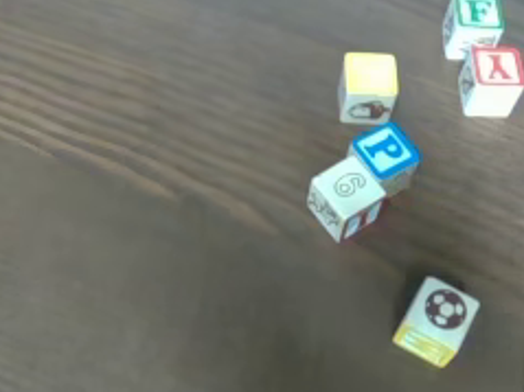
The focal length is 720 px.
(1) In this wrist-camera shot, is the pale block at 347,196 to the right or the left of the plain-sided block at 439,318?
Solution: left
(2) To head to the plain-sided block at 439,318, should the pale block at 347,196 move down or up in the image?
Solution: down
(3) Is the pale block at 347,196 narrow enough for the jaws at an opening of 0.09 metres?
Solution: yes
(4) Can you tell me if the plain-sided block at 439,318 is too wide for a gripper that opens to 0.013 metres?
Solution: yes
